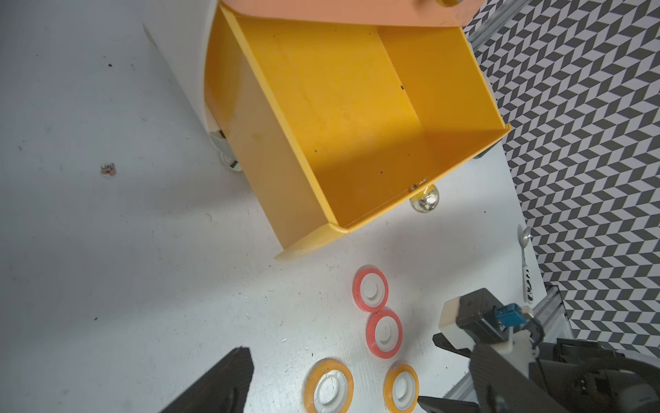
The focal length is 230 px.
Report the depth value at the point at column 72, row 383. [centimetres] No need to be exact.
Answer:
16 cm.
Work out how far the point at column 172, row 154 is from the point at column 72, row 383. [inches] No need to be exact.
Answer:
7 in.
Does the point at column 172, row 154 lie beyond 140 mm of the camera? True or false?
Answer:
True.
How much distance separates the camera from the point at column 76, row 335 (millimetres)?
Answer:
162 mm.
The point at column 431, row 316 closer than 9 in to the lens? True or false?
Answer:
False.
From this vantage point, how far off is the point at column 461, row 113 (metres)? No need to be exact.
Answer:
0.24 m.
